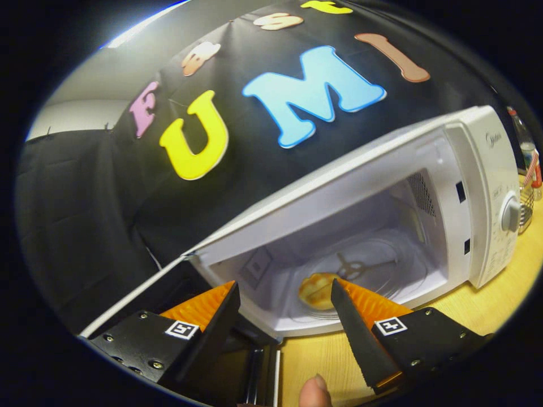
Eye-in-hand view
Input: What's farther from the viewpoint: point x=158, y=210 or point x=418, y=271?
[A] point x=418, y=271 [B] point x=158, y=210
Output: B
Input: What's farther from the viewpoint: point x=309, y=87 or point x=153, y=146?
[A] point x=309, y=87 [B] point x=153, y=146
Output: B
Input: What's farther from the viewpoint: point x=159, y=115 or point x=278, y=148?
[A] point x=159, y=115 [B] point x=278, y=148
Output: A
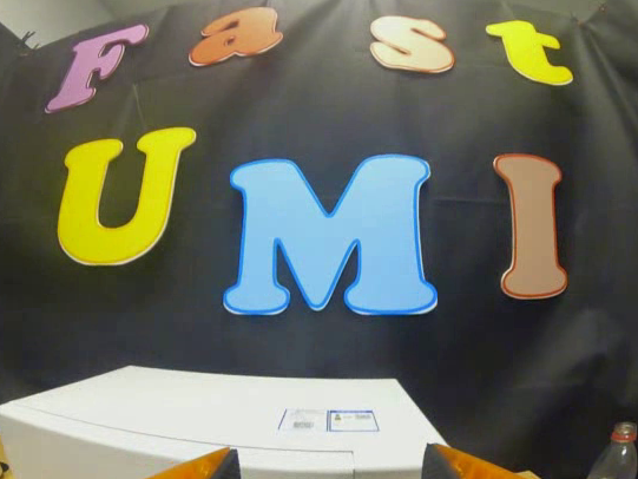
Input: What's farther from the viewpoint: point x=402, y=128 or point x=519, y=385?
[A] point x=519, y=385 [B] point x=402, y=128
Output: B
Input: What's farther from the viewpoint: point x=15, y=407 or point x=513, y=363?
[A] point x=15, y=407 [B] point x=513, y=363
Output: B
Input: What's farther from the viewpoint: point x=447, y=425 or point x=192, y=60?
[A] point x=192, y=60 [B] point x=447, y=425
Output: A
